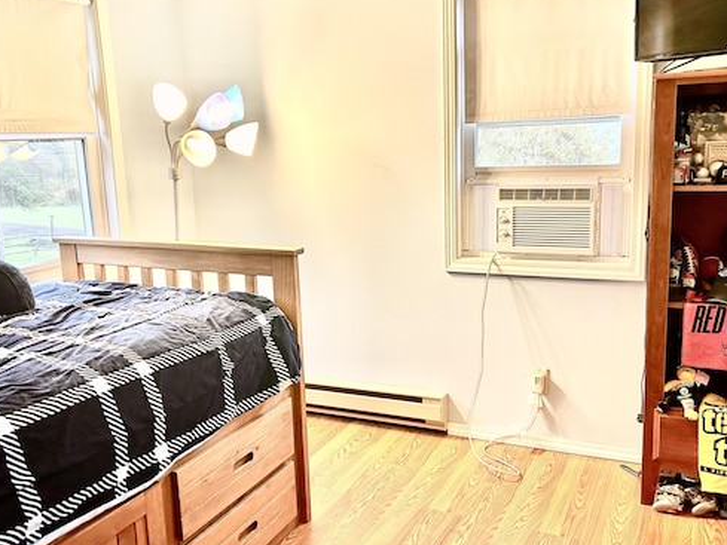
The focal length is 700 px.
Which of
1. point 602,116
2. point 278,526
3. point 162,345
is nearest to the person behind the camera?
point 162,345

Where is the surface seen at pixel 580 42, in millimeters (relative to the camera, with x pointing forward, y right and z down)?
(2652, 825, -876)

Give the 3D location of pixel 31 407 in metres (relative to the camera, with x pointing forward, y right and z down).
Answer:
(1.40, -0.67, 0.27)

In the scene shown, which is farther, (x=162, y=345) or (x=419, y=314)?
(x=419, y=314)

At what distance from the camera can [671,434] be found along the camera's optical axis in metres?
2.38

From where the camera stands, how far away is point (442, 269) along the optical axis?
3021mm

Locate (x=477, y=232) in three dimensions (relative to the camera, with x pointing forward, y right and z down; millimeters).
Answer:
(3014, 495, -173)

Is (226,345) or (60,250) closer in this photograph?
(226,345)

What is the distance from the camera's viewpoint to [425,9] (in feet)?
9.32

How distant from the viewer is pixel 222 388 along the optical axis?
191cm

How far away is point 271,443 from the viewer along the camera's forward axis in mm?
2179

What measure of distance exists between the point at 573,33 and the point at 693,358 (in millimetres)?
1282

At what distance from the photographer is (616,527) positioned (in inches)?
91.7

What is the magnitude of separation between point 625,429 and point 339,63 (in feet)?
6.41

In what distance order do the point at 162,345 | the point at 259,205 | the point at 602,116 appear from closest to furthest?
the point at 162,345
the point at 602,116
the point at 259,205

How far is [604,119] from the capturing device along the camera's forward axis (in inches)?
106

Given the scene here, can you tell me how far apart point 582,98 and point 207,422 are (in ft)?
6.08

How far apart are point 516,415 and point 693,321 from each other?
36.4 inches

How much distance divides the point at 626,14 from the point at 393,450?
1.95 meters

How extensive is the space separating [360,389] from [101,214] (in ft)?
4.68

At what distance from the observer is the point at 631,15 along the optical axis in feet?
8.40

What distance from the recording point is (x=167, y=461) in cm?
170

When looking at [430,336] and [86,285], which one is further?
[430,336]
